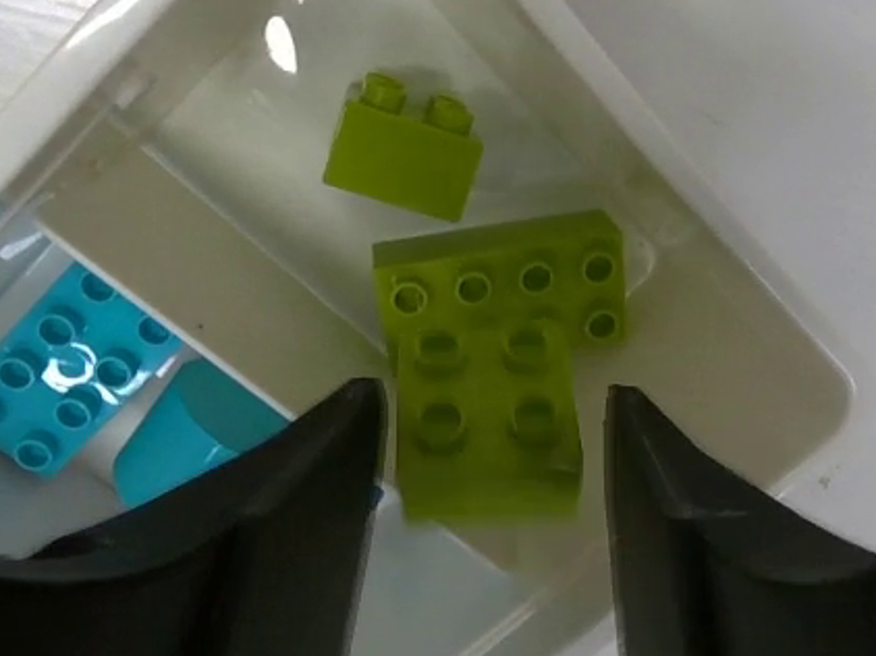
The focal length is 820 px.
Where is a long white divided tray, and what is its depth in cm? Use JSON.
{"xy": [158, 156], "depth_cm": 20.4}
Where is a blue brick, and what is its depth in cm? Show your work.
Pixel: (86, 345)
Opposite edges: (11, 330), (107, 419)
Span in the image = √((107 − 11)² + (419 − 330)²) = 131 px
Actual span ≈ 3.1 cm
Depth = focal length × actual span ÷ span in the image = 820 × 3.1 ÷ 131 = 19.4 cm
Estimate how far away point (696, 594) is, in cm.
6.7
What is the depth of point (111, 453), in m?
0.236
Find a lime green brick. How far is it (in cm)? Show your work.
Pixel: (414, 162)
Opposite edges: (339, 124), (476, 167)
Span in the image = √((476 − 339)² + (167 − 124)²) = 144 px
Actual span ≈ 3.1 cm
Depth = focal length × actual span ÷ span in the image = 820 × 3.1 ÷ 144 = 17.7 cm
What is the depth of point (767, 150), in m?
0.228
